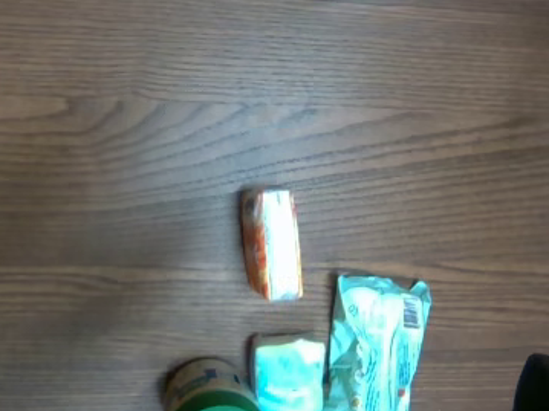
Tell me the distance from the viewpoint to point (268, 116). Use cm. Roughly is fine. 38 cm from the camera.
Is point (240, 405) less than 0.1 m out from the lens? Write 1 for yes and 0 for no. 0
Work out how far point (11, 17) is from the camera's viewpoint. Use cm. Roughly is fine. I'd say 33 cm.
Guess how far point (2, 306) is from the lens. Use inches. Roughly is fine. 13 in.
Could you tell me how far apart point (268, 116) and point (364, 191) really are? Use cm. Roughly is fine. Roughly 10 cm.
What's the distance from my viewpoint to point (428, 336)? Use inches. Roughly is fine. The depth is 17 in.
